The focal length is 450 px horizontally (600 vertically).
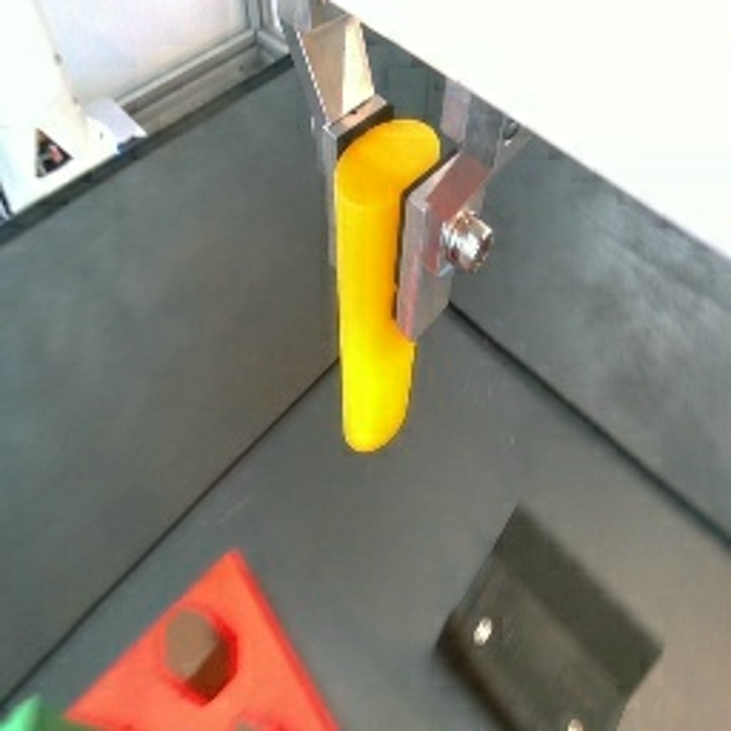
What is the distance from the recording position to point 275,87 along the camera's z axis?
42.1 centimetres

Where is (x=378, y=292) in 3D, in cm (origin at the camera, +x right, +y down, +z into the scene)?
(0.7, -1.8, 14.0)

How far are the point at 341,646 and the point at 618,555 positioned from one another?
24.2 cm

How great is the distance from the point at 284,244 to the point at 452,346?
0.196m

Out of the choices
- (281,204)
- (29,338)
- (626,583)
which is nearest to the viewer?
(29,338)

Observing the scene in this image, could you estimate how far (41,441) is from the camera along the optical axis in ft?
1.099

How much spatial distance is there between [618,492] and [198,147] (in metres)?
0.442

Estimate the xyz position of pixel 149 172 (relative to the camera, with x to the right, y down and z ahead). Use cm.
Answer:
(-17.2, -12.2, 36.9)

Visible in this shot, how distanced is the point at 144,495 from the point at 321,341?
19.5 cm

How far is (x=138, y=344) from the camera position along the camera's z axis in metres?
0.369

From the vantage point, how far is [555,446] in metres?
0.428

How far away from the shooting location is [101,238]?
352 millimetres

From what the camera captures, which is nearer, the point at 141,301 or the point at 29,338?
the point at 29,338

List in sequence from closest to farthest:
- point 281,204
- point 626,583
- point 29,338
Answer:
point 29,338
point 626,583
point 281,204

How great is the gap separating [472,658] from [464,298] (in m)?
0.290

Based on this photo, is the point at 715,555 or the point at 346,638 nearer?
the point at 346,638

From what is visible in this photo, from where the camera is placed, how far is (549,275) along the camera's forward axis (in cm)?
44.4

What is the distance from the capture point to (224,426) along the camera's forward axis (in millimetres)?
410

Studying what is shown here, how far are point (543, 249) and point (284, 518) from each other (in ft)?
1.044

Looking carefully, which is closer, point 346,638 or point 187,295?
point 346,638

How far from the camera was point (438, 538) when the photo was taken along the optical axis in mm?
388

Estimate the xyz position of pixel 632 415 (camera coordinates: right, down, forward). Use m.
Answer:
(0.256, 0.033, 0.412)

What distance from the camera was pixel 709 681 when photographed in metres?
0.335
